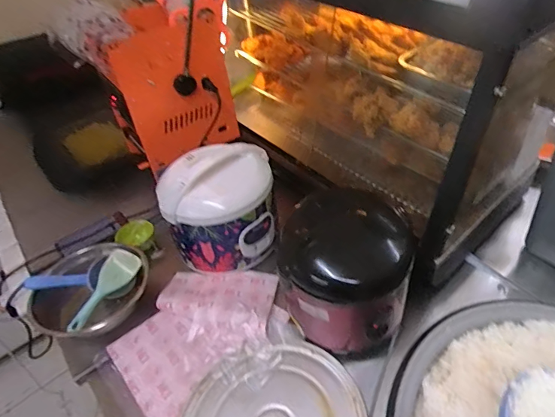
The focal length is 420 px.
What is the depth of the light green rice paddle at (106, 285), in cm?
96.4
